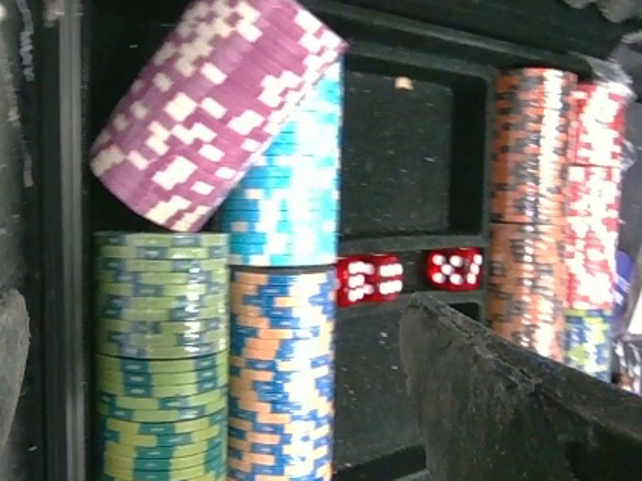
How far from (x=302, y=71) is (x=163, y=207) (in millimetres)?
51

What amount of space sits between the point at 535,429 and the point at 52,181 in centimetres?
13.1

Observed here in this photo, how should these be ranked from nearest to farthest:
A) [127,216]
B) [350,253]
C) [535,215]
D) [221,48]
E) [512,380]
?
[512,380] < [221,48] < [127,216] < [350,253] < [535,215]

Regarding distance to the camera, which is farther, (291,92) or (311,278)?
(311,278)

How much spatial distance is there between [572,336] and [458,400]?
230 mm

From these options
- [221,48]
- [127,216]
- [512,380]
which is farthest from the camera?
[127,216]

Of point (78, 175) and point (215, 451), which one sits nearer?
point (78, 175)

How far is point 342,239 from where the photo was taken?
0.842 ft

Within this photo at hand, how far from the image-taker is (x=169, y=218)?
17.5cm

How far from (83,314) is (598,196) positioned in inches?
9.71

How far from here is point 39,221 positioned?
0.622 feet

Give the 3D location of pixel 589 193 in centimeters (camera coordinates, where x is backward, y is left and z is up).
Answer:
(-32.1, -12.0, 2.2)

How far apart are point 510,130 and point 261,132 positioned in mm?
159

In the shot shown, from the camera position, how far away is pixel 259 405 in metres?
0.21

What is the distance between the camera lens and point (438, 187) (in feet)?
1.01

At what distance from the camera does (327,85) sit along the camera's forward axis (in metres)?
0.20

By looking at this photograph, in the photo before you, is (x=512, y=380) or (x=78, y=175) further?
(x=78, y=175)

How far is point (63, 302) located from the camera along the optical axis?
172 millimetres

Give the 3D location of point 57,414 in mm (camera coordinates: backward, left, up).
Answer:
(-178, 74, -49)

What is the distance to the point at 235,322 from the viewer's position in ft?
0.67

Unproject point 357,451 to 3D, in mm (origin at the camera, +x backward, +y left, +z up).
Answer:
(-284, -14, -88)

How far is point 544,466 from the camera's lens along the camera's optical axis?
8.8 cm

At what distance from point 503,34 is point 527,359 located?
20.1 cm
